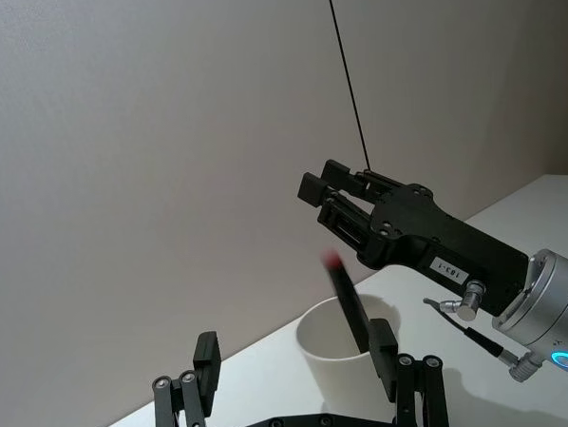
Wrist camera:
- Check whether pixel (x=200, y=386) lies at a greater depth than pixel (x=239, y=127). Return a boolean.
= False
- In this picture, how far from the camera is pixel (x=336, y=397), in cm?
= 30
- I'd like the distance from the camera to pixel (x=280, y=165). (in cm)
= 50
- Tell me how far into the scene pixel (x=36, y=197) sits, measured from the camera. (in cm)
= 37
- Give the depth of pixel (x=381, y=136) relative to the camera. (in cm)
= 57
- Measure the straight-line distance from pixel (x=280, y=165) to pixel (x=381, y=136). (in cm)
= 17
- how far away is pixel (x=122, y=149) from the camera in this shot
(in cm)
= 41
